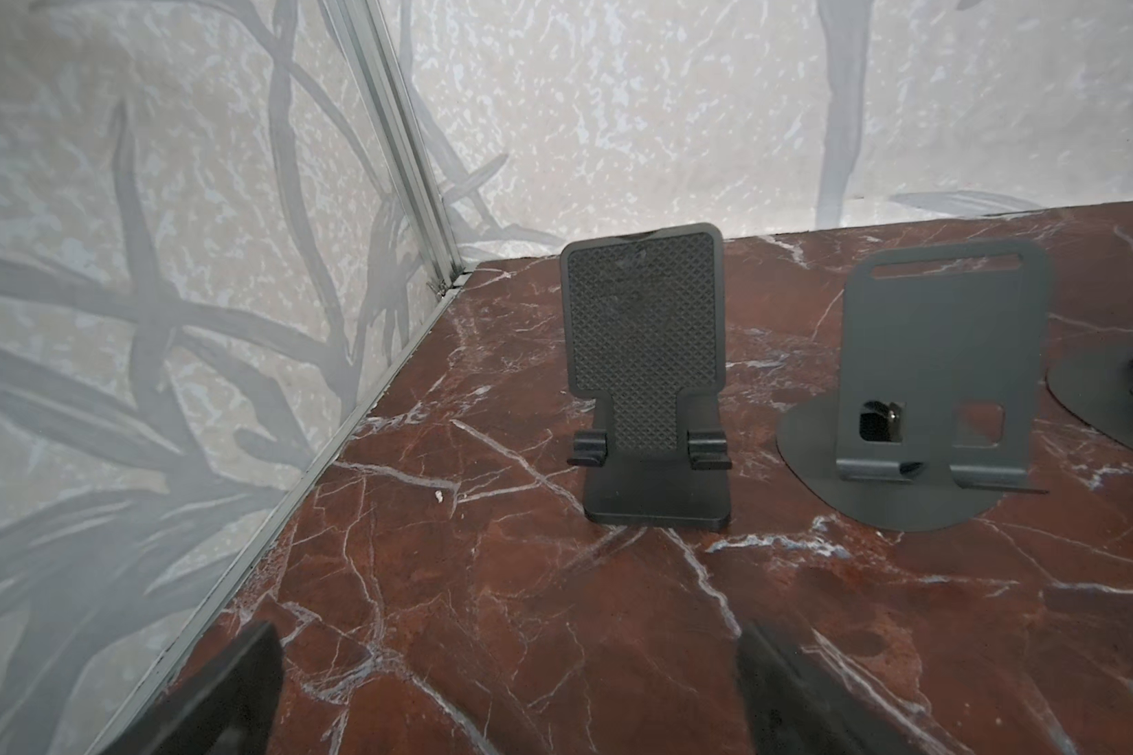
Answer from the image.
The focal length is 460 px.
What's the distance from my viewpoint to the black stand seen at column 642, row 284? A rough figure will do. I'd say 20 centimetres.
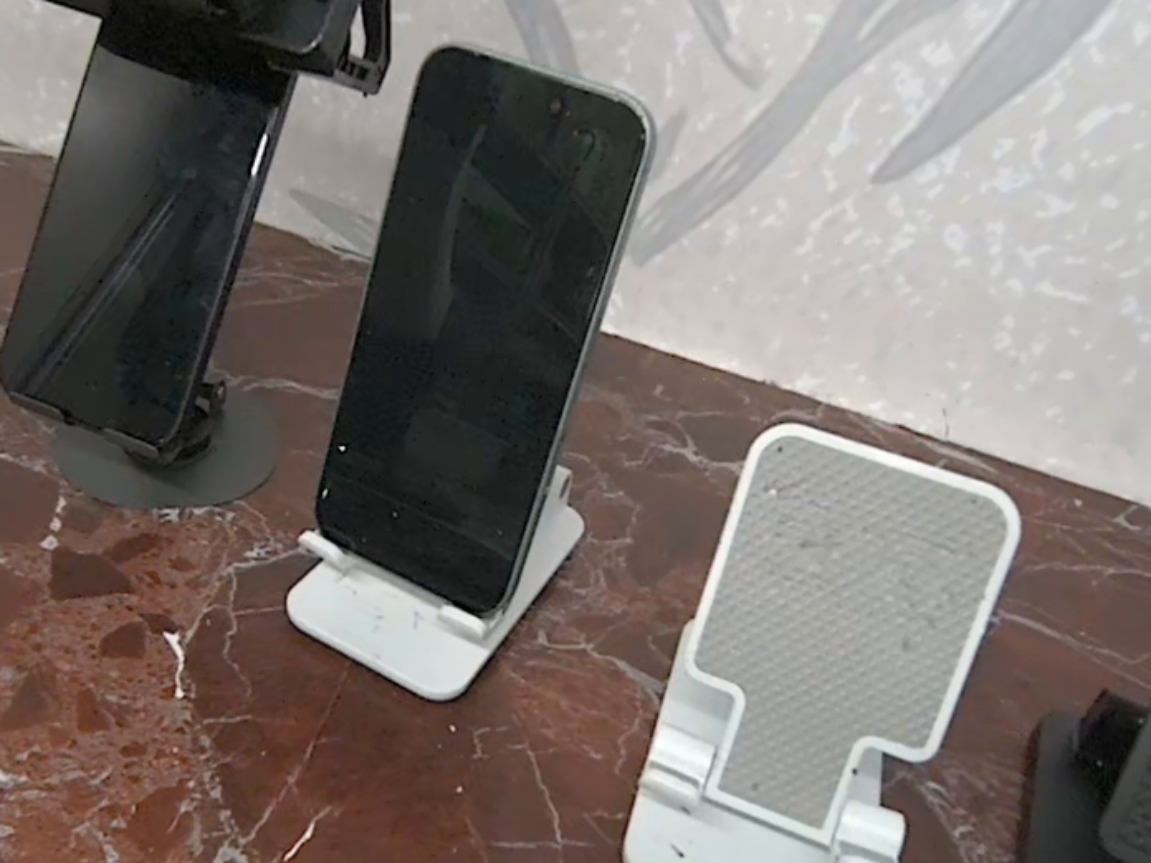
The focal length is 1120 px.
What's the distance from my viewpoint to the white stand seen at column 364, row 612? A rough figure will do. I'd say 36 centimetres.
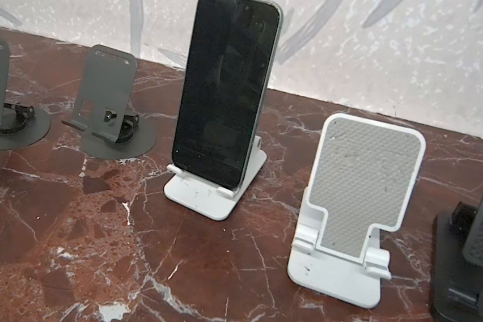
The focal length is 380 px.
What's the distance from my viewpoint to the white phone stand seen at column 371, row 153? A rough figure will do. I'd say 27 centimetres.
